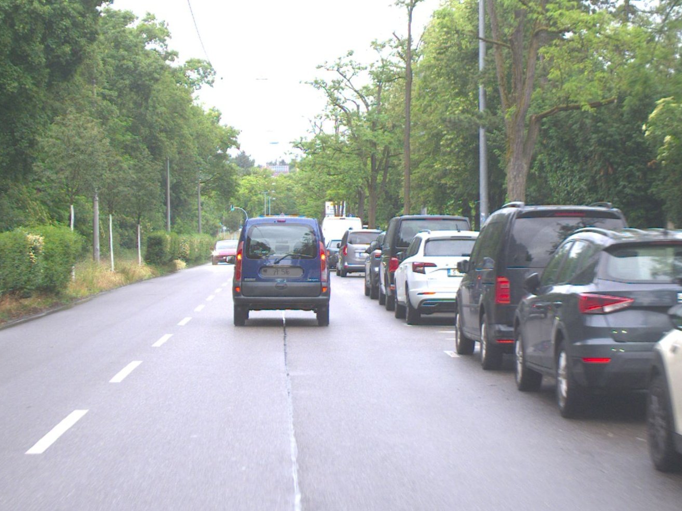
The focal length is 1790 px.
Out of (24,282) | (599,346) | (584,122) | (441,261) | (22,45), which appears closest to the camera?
(599,346)

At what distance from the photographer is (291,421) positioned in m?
14.3

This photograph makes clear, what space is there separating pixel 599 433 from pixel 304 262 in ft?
50.3

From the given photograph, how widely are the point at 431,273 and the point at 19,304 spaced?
370 inches

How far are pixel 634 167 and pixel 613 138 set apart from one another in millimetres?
938

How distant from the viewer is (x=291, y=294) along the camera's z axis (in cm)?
2885

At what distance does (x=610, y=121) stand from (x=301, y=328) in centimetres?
1573

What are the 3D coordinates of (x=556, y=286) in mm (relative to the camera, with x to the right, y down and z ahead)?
(1975, 279, 16439)

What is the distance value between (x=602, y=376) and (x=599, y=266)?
1.05m

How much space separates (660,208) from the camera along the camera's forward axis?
43223 mm

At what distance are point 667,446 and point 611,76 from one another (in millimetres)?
34503

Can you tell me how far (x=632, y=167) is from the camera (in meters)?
42.8

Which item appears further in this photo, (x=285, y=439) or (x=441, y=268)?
(x=441, y=268)

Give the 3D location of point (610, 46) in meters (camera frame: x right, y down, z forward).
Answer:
(6.00, -4.64, 39.92)

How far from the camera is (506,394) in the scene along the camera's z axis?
55.4 ft

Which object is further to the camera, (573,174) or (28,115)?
(28,115)

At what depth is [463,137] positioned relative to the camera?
232 feet

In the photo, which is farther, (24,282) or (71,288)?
(71,288)

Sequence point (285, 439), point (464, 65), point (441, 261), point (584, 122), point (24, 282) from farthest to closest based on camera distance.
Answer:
point (464, 65) → point (584, 122) → point (24, 282) → point (441, 261) → point (285, 439)

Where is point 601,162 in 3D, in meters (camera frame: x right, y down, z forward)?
(6.63, -2.35, 45.57)

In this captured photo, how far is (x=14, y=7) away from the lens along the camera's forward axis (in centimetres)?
6396

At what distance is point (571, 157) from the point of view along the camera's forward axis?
46.5m

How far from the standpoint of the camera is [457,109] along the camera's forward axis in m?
74.2
